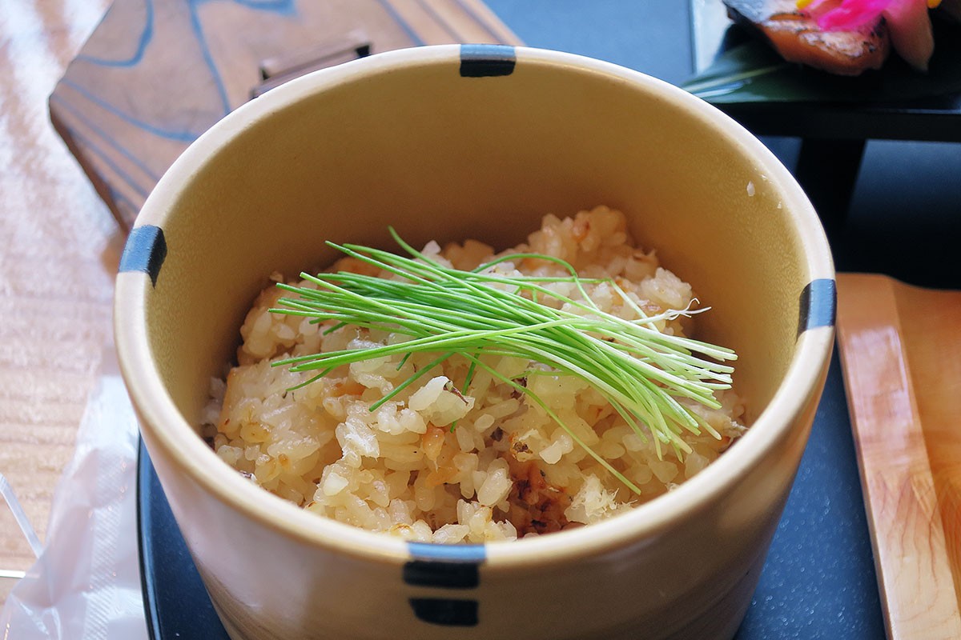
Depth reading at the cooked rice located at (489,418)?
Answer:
About 0.237 m from the camera.
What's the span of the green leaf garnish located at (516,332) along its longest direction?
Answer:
I'd guess 0.077 m.
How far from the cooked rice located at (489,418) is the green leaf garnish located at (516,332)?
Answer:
approx 0.015 m
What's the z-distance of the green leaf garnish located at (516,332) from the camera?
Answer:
I'd estimate 0.235 m.
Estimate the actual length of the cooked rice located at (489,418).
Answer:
About 0.086 m, I think.
